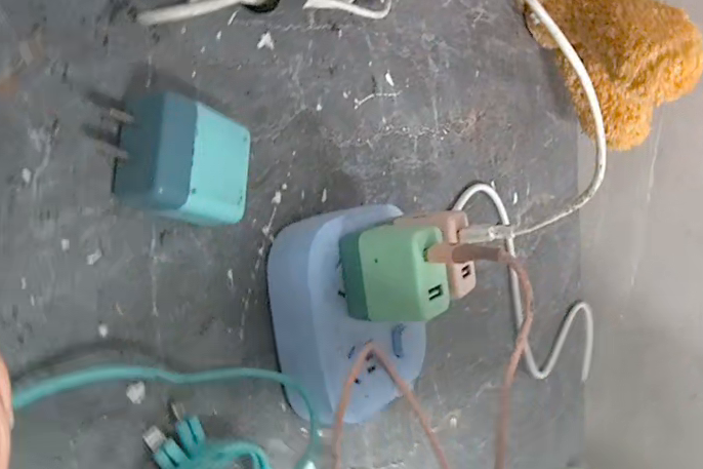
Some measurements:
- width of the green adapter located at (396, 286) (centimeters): 5.1
